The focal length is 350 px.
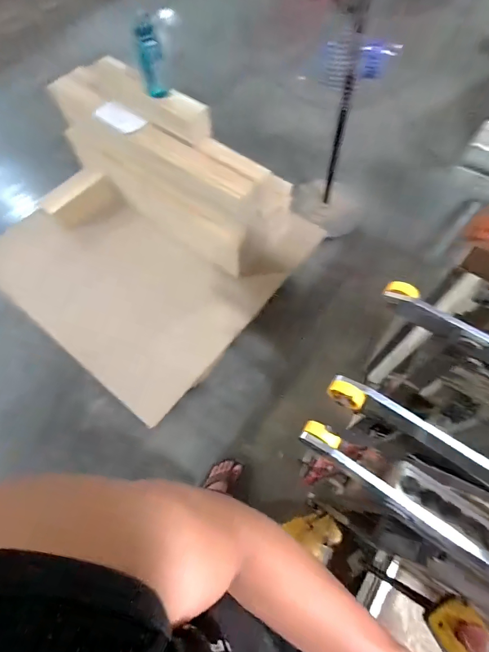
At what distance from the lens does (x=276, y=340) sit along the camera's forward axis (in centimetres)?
151.6

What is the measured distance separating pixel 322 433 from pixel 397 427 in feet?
1.974

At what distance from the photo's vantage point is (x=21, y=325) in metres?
1.485

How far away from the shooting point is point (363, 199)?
1.873 meters

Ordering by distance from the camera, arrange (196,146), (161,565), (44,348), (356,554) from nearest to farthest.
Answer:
(161,565) → (356,554) → (196,146) → (44,348)

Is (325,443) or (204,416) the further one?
(204,416)

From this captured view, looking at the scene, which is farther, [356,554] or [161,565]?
[356,554]

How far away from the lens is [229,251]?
150.7 cm

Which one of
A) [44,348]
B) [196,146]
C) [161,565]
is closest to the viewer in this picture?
[161,565]

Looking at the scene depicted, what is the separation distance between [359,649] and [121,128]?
1.658 metres

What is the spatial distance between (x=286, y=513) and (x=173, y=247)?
1143mm

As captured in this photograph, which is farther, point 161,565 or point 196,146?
point 196,146

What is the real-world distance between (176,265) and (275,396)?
0.711m

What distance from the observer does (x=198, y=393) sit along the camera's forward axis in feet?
4.851

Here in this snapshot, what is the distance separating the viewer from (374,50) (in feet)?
3.927

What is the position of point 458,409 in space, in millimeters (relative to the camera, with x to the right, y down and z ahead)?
(432, 168, 706)

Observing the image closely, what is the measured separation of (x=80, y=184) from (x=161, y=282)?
2.263 ft

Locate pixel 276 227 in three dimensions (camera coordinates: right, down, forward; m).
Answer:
(0.137, -0.423, 1.509)

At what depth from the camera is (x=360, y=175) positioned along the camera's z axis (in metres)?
1.793

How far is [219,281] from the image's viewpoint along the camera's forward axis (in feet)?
5.025

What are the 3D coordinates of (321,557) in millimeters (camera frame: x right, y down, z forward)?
(257, 767, 1162)

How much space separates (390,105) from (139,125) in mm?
1110

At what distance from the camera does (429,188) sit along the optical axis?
69.68 inches
